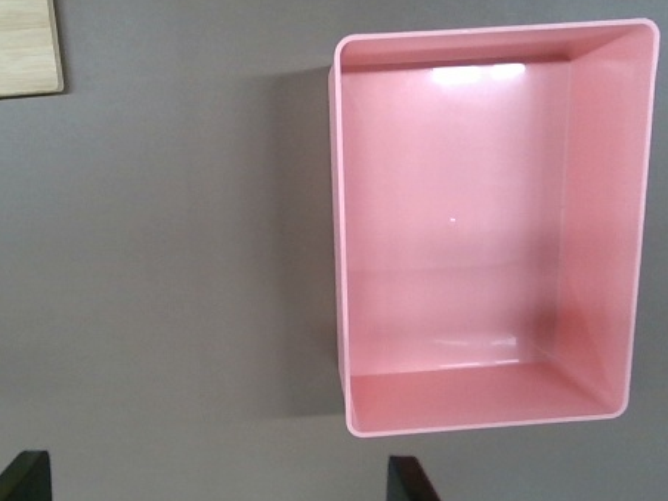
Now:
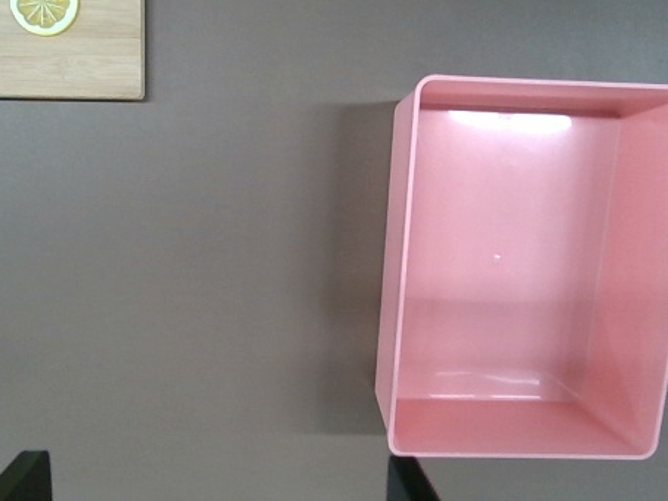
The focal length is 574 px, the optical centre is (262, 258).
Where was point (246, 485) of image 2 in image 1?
[218, 476]
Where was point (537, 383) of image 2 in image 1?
[506, 346]
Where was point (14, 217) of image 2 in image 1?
out of view
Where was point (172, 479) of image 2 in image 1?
[142, 476]
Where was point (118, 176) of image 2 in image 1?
[48, 174]
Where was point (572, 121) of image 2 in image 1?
[520, 69]
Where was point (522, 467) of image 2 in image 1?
[500, 433]
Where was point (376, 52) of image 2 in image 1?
[302, 16]
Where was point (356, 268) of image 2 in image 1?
[306, 245]
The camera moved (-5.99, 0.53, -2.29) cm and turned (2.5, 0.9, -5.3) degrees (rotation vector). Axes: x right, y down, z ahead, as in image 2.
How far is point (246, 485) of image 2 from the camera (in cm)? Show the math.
In image 1: (218, 476)
Lens distortion: small
With the camera's turn undone = (218, 476) rotated by (-2.5, -0.9, 5.3) degrees = (187, 500)
Disparity in x = 187 − 246 = -59 px
Pixels from centre = 187 − 262 = -75 px
Depth = (focal length × move right − pixels from centre × move ahead) / disparity = (574 × (-5.99) − (-75) × (-2.29)) / (-59) = (-3438.26 − 171.75) / (-59) = -3610.01 / (-59) = 61.2 cm
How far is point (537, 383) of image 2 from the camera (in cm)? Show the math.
In image 1: (506, 346)
Lens distortion: small
With the camera's turn undone = (506, 346) rotated by (-2.5, -0.9, 5.3) degrees = (487, 393)
Disparity in x = 487 − 537 = -50 px
Pixels from centre = 487 − 262 = 225 px
Depth = (focal length × move right − pixels from centre × move ahead) / disparity = (574 × (-5.99) − 225 × (-2.29)) / (-50) = (-3438.26 − (-515.25)) / (-50) = -2923.01 / (-50) = 58.5 cm
